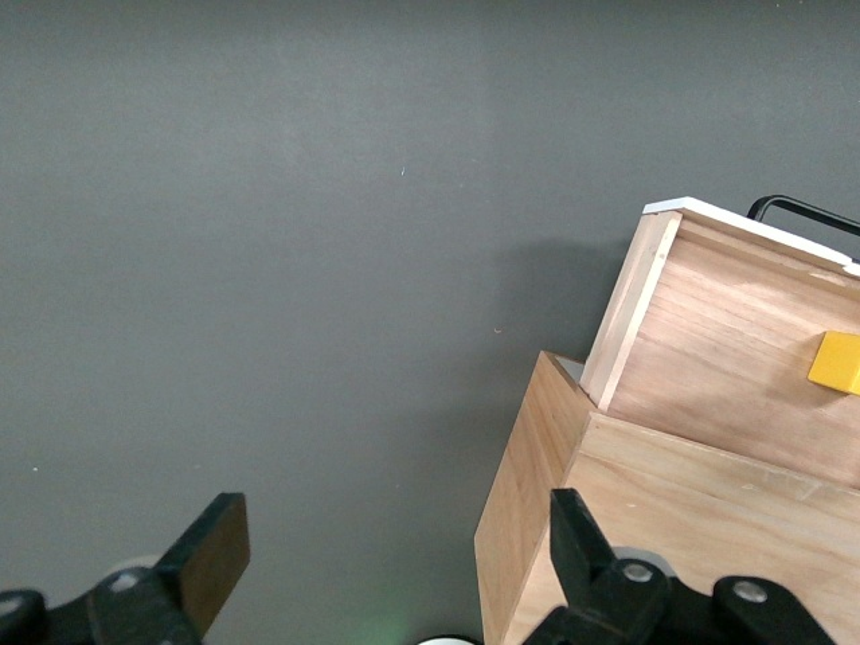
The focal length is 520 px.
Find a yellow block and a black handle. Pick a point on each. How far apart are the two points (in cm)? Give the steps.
Yellow block: pixel (835, 370), depth ≈ 46.7 cm
Black handle: pixel (786, 202), depth ≈ 44.4 cm
Difference in the image plane ≈ 15.8 cm
Depth difference = 46.7 - 44.4 = 2.3 cm
Straight-line distance = sqrt(difference in the image plane^2 + depth difference^2) = sqrt(15.8^2 + 2.3^2) = 16.0 cm
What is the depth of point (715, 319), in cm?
48.8
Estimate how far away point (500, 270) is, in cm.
59.1
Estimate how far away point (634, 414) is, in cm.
49.3
